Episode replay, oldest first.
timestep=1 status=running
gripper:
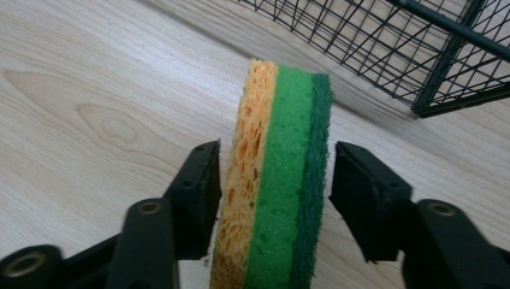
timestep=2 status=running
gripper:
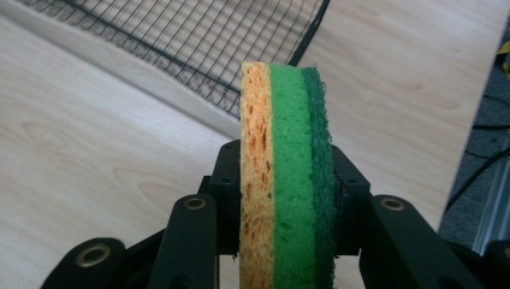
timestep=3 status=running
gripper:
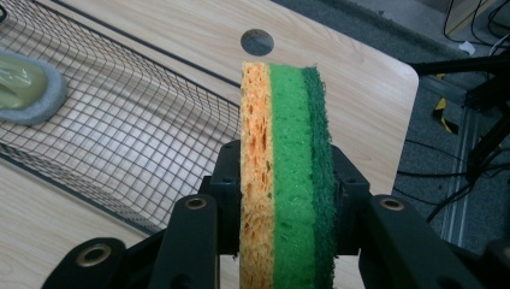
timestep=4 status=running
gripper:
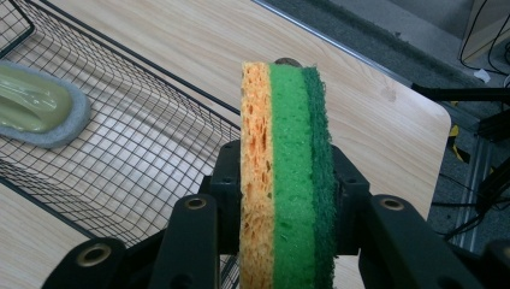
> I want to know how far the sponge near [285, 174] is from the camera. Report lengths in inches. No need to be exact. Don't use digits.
Three inches
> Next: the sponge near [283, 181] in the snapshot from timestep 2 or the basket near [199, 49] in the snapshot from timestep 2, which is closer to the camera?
The sponge
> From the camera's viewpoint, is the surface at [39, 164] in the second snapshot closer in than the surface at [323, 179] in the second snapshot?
No
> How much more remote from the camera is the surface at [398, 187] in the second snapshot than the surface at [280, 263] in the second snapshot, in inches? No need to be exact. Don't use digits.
Seven inches
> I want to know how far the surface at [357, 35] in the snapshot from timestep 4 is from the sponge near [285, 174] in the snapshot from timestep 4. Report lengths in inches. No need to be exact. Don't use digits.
Fifty-one inches
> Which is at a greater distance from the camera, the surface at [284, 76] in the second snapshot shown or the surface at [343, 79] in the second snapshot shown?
The surface at [343, 79] in the second snapshot shown
